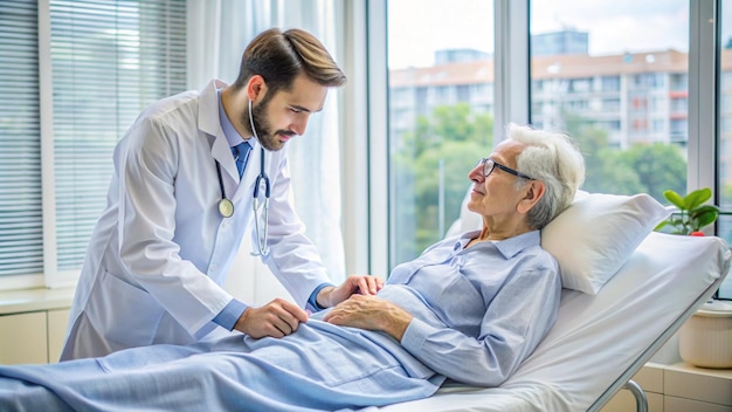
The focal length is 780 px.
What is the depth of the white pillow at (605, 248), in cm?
204.5
